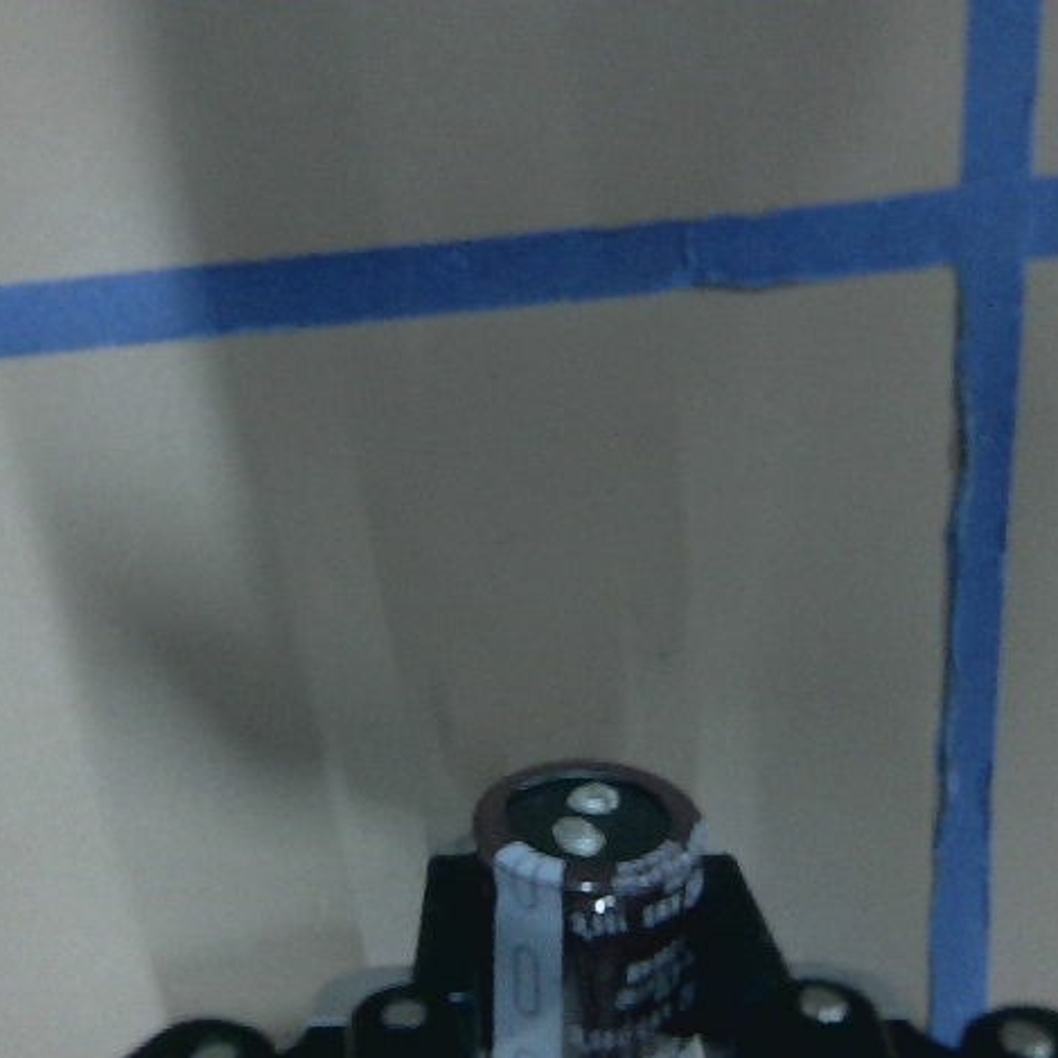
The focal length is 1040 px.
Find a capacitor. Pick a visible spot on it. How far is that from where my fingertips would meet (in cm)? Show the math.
Where the fingertips would meet: pixel (578, 919), depth ≈ 16.0 cm
Capacitor: pixel (589, 847), depth ≈ 13.5 cm
Forward = object depth - fingertip depth = 13.5 - 16.0 = -2.5 cm
Right of the fingertips ≈ 0.0 cm
Down from the fingertips ≈ -1.9 cm
Total distance = sqrt(forward^2 + right^2 + down^2) = sqrt((-2.5)^2 + 0.0^2 + (-1.9)^2) = 3.1 cm
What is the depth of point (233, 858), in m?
0.17
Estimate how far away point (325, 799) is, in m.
0.17
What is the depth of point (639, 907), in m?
0.13
